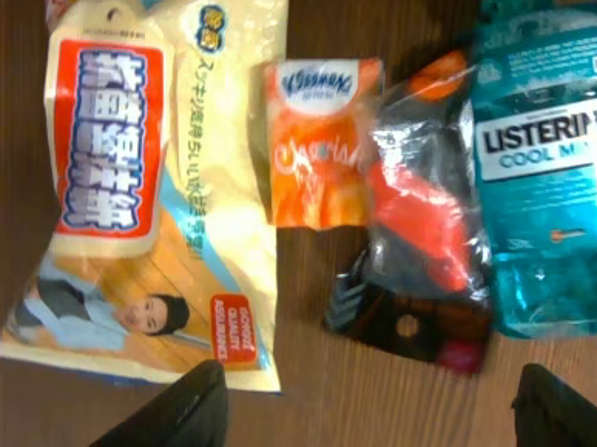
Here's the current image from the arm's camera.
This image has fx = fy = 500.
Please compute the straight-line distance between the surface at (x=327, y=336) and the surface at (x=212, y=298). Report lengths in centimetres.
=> That's roughly 7.7 cm.
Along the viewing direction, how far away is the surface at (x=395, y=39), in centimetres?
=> Its depth is about 23.4 cm.
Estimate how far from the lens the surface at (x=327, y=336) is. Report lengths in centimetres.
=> Its depth is about 26.5 cm.
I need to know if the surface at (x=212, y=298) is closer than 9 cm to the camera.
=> no
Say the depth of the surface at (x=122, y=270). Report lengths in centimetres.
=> Its depth is about 21.0 cm.
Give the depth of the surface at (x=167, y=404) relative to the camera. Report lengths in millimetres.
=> The depth is 78 mm.
